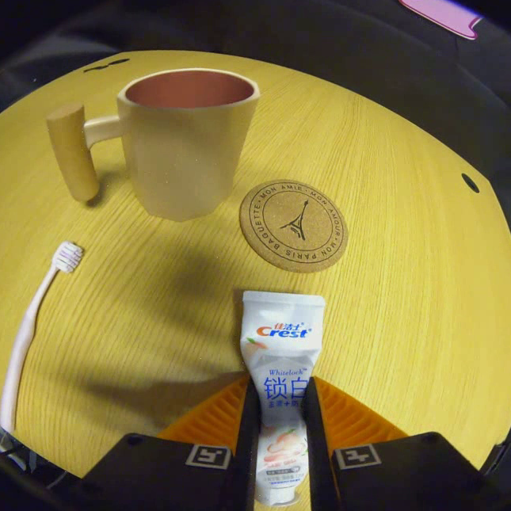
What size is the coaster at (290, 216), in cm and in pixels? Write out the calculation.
Physical span ≈ 9.0 cm
Opposite edges: (242, 200), (343, 251)
Apparent span = √((343 − 242)² + (251 − 200)²) = 113 px
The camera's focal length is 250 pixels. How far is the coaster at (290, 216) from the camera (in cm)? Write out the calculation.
Depth = focal length × physical span ÷ apparent span = 250 × 9.0 ÷ 113 = 19.9 cm
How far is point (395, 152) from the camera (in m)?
0.293
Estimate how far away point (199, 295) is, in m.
0.151
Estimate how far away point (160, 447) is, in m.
0.062
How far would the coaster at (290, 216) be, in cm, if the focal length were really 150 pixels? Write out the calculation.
Depth = focal length × physical span ÷ apparent span = 150 × 9.0 ÷ 113 = 11.9 cm
